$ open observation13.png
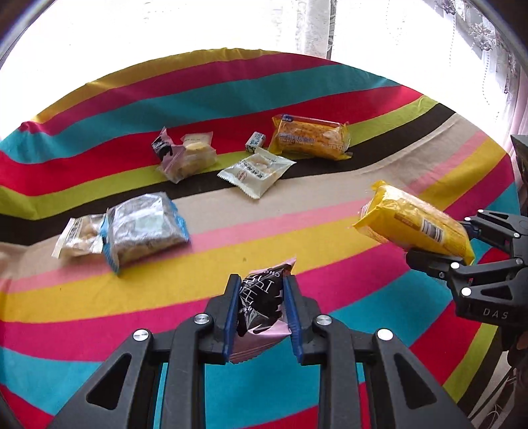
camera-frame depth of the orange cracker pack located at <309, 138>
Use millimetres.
280 mm
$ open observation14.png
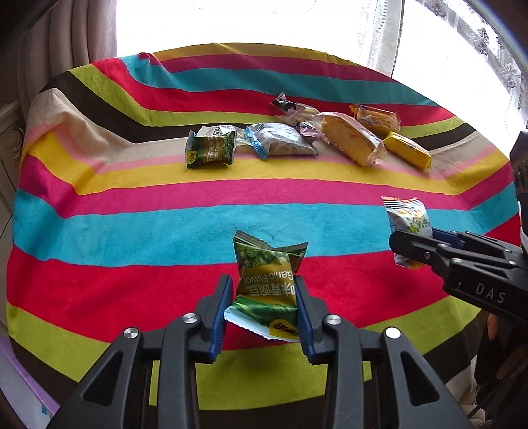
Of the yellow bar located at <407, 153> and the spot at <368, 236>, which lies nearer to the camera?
The spot at <368, 236>
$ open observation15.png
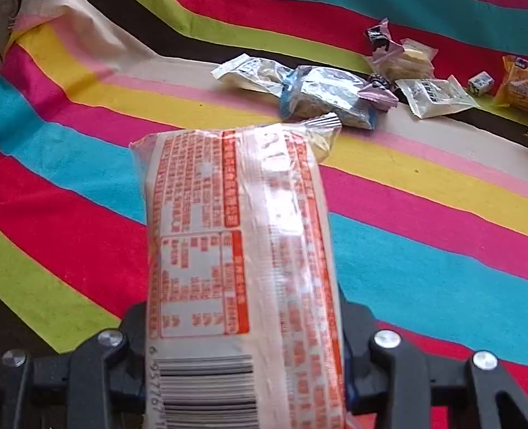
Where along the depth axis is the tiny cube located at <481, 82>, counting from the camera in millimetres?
319 mm
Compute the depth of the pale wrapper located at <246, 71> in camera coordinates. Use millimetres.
323 mm
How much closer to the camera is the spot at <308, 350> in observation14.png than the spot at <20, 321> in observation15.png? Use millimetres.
109 mm
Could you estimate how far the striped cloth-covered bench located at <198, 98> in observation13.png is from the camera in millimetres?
278 mm
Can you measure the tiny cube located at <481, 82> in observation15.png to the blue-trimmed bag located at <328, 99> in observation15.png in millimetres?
212 mm
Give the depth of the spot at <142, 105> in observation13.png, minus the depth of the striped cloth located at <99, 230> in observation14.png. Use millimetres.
93 mm
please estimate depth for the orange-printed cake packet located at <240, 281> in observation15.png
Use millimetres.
84 mm
